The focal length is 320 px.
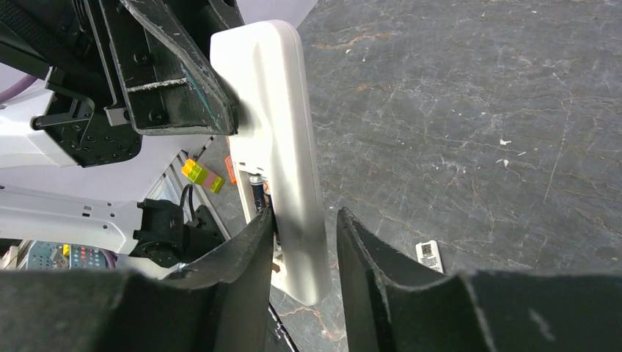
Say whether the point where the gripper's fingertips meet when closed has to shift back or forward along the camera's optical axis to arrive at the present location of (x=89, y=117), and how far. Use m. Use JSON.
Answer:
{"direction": "forward", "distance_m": 0.104}

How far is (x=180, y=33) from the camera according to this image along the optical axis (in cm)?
13.6

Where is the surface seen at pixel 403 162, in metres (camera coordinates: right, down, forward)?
(0.122, -0.019, 0.414)

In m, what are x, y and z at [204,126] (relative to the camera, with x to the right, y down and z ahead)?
(-0.045, -0.022, 0.137)

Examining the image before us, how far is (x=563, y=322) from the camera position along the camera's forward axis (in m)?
0.03

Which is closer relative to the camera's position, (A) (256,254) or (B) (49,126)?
(A) (256,254)

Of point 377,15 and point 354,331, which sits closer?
point 354,331

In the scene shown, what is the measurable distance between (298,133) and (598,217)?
0.31 meters

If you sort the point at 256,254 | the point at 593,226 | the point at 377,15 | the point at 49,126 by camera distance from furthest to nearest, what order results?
1. the point at 377,15
2. the point at 593,226
3. the point at 49,126
4. the point at 256,254

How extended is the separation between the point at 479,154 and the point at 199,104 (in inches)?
13.00

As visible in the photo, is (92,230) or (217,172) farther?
(217,172)

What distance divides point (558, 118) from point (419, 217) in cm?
17.5

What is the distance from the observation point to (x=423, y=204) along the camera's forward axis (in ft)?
1.24

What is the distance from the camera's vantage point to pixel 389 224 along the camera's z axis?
1.287 ft

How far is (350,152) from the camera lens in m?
0.47

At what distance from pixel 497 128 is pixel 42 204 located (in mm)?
544

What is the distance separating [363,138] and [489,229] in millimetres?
208

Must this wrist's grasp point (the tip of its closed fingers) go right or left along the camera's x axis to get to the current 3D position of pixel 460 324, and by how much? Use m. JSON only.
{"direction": "right", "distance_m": 0.020}

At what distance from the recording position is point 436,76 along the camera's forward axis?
1.420 feet

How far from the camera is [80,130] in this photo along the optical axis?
0.26 metres

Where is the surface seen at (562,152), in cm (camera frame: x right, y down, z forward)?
(25.3, -2.5, 31.5)

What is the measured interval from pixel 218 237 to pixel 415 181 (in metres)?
0.35

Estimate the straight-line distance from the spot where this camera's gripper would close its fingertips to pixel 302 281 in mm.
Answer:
33

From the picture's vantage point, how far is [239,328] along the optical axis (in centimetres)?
7.5

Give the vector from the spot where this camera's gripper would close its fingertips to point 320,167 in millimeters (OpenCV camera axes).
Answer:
(19, -31, 343)

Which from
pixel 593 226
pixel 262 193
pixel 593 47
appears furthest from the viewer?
pixel 593 47

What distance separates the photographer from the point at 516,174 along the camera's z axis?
1.087ft
